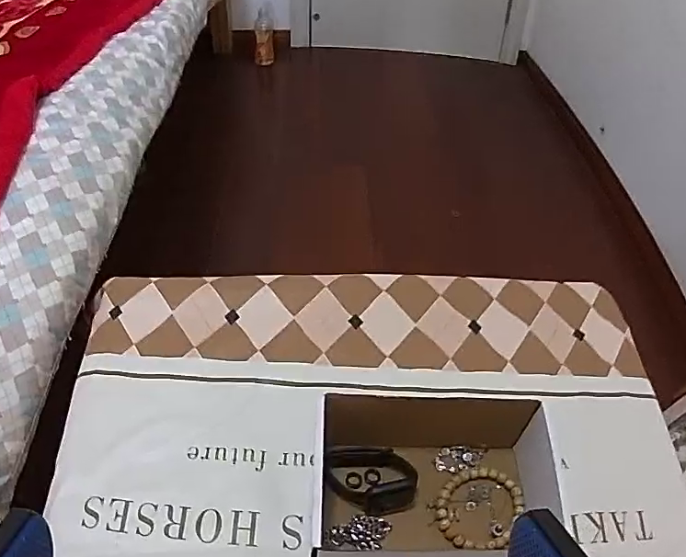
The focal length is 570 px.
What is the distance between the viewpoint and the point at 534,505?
1.302 ft

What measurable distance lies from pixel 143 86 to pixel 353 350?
2.239ft

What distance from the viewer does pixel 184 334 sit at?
1.723 feet

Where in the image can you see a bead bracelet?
(476,507)

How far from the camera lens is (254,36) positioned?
6.904 ft

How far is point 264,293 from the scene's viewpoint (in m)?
0.569

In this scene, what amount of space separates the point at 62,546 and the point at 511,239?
1.250 metres

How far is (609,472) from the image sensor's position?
44.9cm

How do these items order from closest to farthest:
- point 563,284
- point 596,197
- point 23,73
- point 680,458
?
point 563,284 < point 680,458 < point 23,73 < point 596,197

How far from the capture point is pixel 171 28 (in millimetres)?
1109

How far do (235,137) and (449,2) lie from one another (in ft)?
3.605

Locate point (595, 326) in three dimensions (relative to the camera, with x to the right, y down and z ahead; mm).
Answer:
(278, 46, 575)

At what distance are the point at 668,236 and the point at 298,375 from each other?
3.838ft

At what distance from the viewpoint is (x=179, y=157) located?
154.4 cm

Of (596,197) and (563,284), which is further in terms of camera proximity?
(596,197)

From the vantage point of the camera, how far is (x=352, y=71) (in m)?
2.033

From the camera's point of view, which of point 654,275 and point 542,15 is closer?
point 654,275

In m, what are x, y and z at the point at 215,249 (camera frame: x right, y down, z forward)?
(-0.290, -0.069, 1.274)
